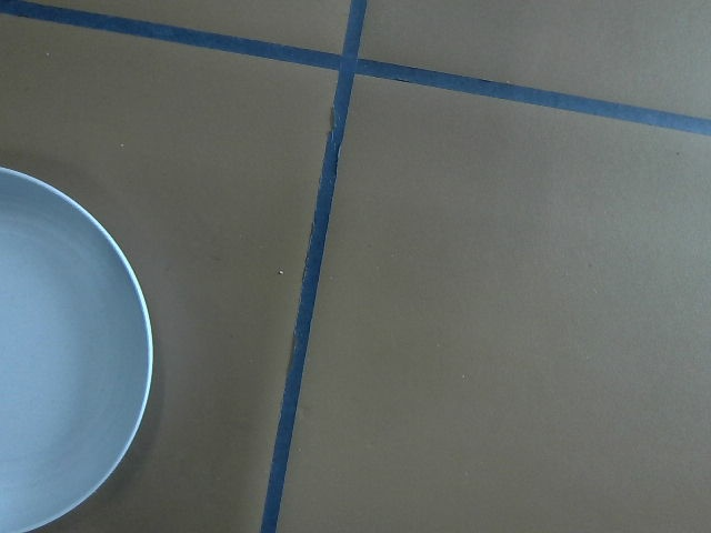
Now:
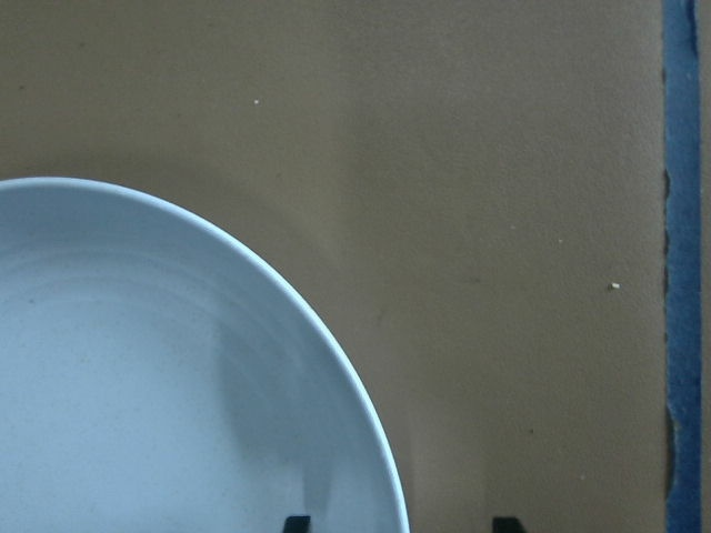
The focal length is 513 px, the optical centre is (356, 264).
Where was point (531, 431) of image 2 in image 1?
[231, 335]
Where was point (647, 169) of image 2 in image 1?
[304, 220]
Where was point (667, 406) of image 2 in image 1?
[294, 332]
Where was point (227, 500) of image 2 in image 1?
[67, 349]
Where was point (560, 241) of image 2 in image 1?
[260, 247]
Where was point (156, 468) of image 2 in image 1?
[30, 328]
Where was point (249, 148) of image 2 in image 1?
[113, 168]
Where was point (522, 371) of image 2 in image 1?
[232, 306]
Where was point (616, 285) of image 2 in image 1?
[281, 272]
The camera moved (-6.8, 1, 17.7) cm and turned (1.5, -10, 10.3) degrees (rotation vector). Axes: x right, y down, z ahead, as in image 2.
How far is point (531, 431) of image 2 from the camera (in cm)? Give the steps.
Match in image 1: (231, 335)
Lens distortion: small
With the camera's turn undone = (231, 335) rotated by (-1.5, 10, -10.3) degrees = (338, 360)
Parallax in x = 338 - 531 = -193 px
Pixels from centre = 338 - 356 = -18 px
Depth = (focal length · move right - pixels from centre · move ahead) / parallax = (513 · (-6.8) - (-18) · 17.7) / (-193) = (-3488.4 - (-318.6)) / (-193) = -3169.8 / (-193) = 16.4 cm
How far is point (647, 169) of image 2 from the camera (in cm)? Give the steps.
Match in image 1: (304, 220)
Lens distortion: small
With the camera's turn undone = (304, 220) rotated by (-1.5, 10, -10.3) degrees = (388, 236)
Parallax in x = 388 - 647 = -259 px
Pixels from centre = 388 - 356 = 32 px
Depth = (focal length · move right - pixels from centre · move ahead) / parallax = (513 · (-6.8) - 32 · 17.7) / (-259) = (-3488.4 - 566.4) / (-259) = -4054.8 / (-259) = 15.7 cm
